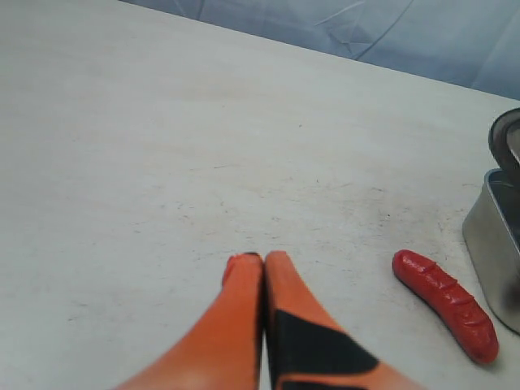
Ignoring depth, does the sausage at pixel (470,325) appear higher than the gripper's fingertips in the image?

No.

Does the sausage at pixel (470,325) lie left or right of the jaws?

Should be right.

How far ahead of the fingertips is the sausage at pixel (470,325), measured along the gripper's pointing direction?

About 128 mm.

